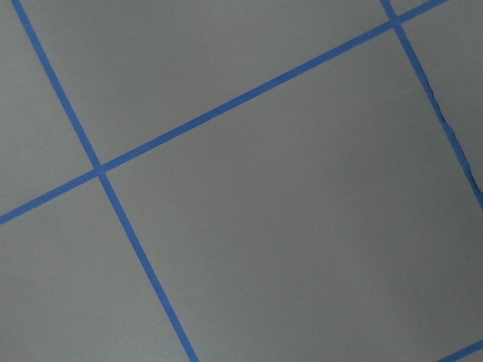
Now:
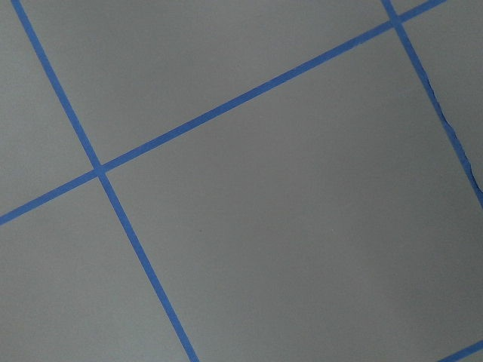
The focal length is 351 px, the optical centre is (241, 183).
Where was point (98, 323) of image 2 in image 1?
[98, 322]
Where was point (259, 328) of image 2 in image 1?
[258, 328]
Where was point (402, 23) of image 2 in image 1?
[401, 24]
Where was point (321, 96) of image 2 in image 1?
[320, 97]
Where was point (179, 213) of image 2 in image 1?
[179, 212]
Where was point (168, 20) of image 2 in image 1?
[168, 20]
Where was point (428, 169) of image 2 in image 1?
[427, 169]
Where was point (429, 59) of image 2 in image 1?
[428, 60]
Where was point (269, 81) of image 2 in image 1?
[268, 82]
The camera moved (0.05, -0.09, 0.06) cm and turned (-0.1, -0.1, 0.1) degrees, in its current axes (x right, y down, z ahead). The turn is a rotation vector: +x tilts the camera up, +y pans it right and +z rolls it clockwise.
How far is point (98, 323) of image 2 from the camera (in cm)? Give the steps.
Match in image 1: (98, 322)
Lens distortion: small
Corrected for the turn = (98, 322) rotated by (0.1, 0.1, -0.1) degrees = (99, 321)
Shift in y = 321 - 323 = -2 px, too small to triangulate
Depth by eye ~ 43.6 cm
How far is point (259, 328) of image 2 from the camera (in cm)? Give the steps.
Match in image 1: (258, 328)
Lens distortion: small
Corrected for the turn = (258, 328) rotated by (0.1, 0.1, -0.1) degrees = (259, 327)
Shift in y = 327 - 328 = -1 px, too small to triangulate
Depth by eye ~ 43.2 cm
